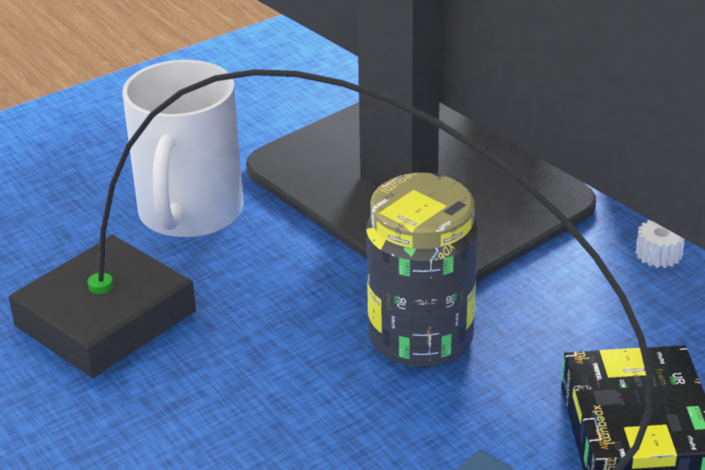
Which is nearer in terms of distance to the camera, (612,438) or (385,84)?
(612,438)

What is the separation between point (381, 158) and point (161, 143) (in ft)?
0.528

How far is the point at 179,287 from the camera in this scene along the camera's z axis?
91.5 cm

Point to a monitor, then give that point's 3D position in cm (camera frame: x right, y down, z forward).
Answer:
(520,84), at (10.5, -9.4, 90.6)

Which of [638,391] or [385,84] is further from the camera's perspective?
[385,84]

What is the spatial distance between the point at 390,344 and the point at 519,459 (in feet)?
0.361

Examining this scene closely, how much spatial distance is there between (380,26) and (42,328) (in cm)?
29.3

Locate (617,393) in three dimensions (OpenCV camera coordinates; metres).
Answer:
(0.151, 0.090, 0.823)

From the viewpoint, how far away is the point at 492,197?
1.019 m

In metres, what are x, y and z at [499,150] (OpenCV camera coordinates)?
(0.109, -0.063, 1.068)

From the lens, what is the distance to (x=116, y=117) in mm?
1135

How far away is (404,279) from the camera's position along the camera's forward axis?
2.769ft

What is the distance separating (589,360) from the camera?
847 millimetres

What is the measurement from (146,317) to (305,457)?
146 mm

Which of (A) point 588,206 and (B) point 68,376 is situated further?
(A) point 588,206

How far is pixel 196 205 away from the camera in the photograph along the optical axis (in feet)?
3.248

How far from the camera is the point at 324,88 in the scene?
116.5 centimetres

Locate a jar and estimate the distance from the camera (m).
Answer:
[421, 269], 0.837 m

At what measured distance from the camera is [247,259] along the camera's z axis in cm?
98.2
